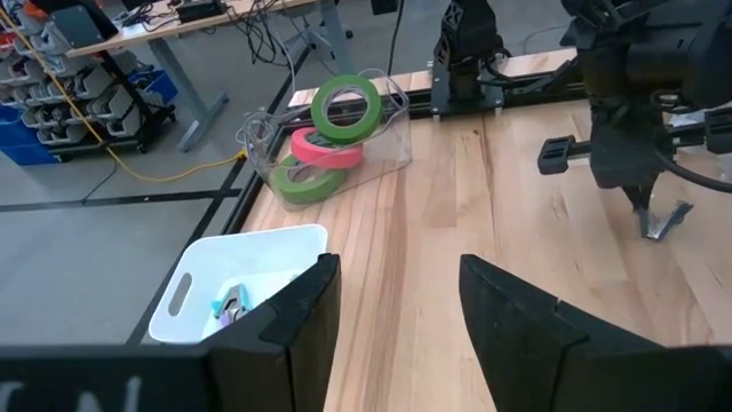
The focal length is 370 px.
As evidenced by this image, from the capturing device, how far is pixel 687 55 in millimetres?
263

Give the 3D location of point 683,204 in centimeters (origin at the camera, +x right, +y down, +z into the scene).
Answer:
(36.8, -0.6, 42.8)

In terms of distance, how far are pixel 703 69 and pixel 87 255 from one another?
2.592 meters

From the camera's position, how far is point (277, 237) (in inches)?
18.31

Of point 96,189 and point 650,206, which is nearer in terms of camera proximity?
point 650,206

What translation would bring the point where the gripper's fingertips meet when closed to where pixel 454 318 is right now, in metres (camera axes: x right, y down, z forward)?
(0.085, 0.103, 0.302)

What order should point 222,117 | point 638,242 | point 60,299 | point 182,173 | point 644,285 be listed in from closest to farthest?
1. point 644,285
2. point 638,242
3. point 60,299
4. point 182,173
5. point 222,117

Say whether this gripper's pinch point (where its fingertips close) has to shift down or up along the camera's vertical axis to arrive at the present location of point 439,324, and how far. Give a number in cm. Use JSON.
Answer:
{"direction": "down", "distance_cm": 10.9}

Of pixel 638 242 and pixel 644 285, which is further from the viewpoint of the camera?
pixel 638 242

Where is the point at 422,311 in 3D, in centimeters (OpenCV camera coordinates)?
(6.2, 11.8, 42.7)

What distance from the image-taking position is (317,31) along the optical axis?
3324 mm

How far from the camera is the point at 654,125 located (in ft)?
1.084

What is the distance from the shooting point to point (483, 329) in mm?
88

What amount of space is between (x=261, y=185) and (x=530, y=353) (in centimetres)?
64.4

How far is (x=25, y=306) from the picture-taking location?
1.899 m

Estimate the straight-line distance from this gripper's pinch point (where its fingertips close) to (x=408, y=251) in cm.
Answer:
38.6

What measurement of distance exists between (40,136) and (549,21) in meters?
3.976

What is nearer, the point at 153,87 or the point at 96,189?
the point at 96,189

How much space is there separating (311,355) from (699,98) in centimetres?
34.3

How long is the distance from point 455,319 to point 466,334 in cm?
2.0

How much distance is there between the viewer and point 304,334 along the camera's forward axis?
0.066 m

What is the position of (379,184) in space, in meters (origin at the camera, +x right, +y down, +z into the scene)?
(0.016, -0.039, 0.597)

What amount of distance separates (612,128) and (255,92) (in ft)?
10.045

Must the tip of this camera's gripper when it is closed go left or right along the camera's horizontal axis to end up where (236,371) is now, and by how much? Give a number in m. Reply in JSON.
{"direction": "left", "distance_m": 0.025}

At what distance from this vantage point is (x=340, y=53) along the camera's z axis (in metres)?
2.573

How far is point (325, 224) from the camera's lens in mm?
564

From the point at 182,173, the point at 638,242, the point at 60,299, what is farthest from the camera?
the point at 182,173
